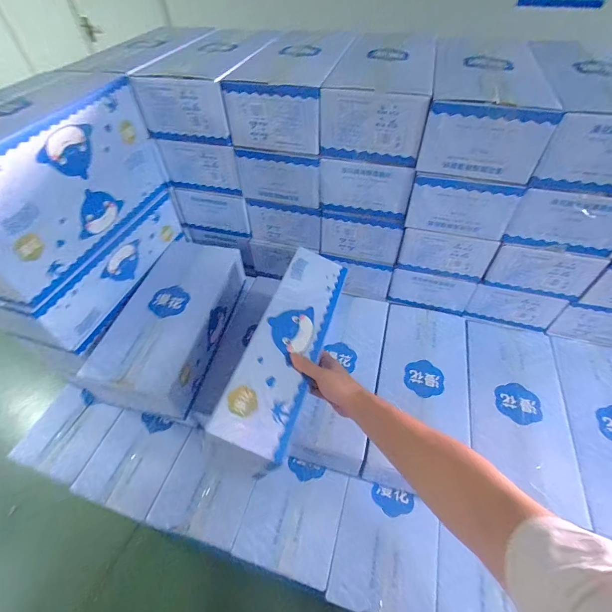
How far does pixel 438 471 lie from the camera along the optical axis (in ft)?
1.352

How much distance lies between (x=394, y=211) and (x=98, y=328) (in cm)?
66.7

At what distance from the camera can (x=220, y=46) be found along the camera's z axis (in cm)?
74.3

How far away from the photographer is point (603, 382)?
2.377 ft

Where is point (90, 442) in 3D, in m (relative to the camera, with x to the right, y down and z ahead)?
(-0.494, 0.314, 0.754)

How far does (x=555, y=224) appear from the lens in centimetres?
60.8

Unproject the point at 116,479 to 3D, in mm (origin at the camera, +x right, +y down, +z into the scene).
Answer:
(-406, 372, 703)

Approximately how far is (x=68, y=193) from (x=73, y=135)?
0.313 ft

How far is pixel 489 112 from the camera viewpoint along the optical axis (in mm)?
504

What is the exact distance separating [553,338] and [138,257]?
3.287 feet

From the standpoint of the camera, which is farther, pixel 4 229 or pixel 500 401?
pixel 500 401

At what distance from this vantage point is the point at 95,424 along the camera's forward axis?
777mm

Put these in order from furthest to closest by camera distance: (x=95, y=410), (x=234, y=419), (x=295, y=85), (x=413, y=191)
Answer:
1. (x=95, y=410)
2. (x=413, y=191)
3. (x=295, y=85)
4. (x=234, y=419)

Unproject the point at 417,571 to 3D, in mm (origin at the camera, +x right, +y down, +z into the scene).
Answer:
(204, 486, 602)

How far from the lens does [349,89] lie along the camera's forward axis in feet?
1.831

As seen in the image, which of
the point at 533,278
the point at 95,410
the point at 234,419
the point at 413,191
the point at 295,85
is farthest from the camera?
the point at 95,410

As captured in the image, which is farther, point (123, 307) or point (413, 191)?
point (123, 307)

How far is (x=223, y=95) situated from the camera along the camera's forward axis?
0.621m

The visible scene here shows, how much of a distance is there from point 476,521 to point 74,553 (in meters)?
1.672

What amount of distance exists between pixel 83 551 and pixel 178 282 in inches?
53.53

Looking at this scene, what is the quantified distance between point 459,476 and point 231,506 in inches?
19.27

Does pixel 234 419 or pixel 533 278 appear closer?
pixel 234 419

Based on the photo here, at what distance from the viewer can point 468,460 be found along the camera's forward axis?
395 millimetres
